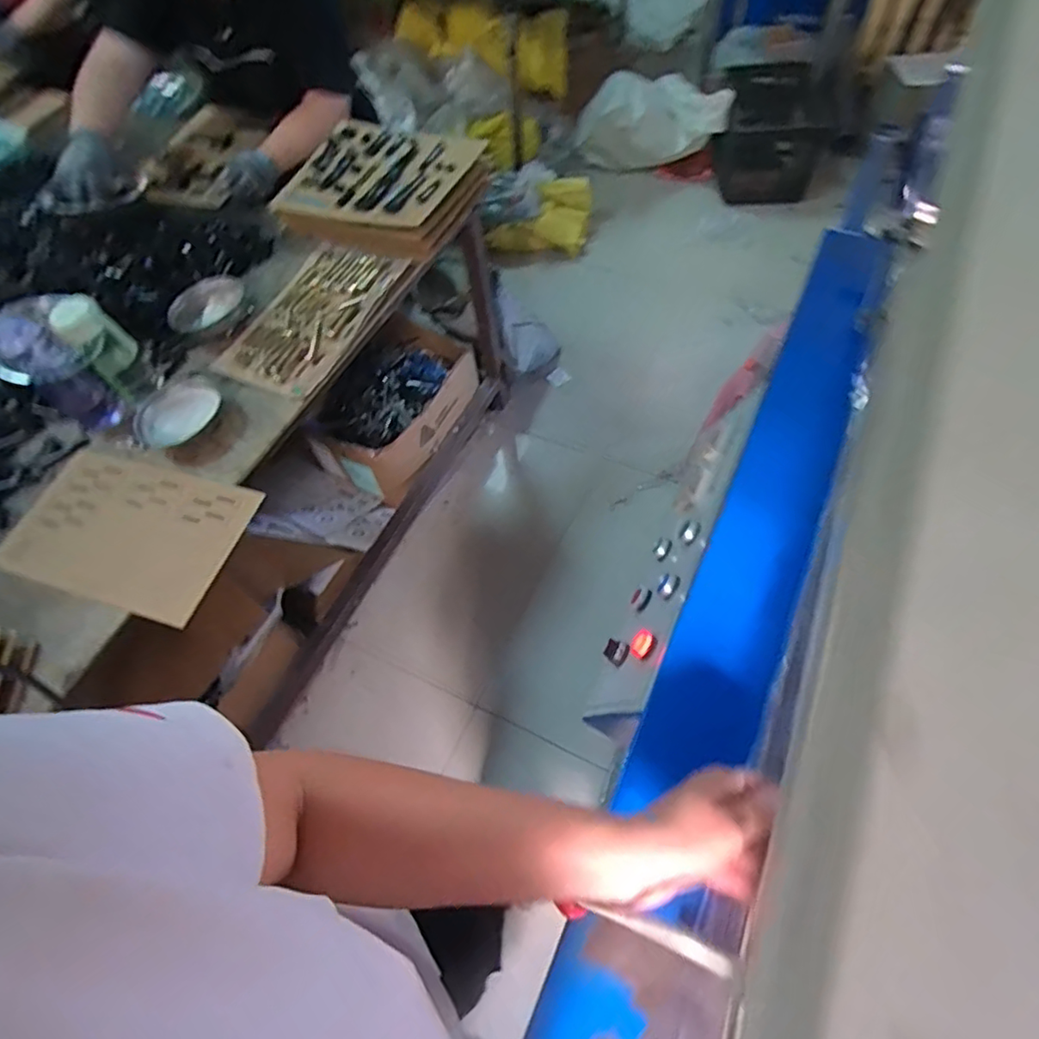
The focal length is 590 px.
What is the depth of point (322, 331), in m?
1.10
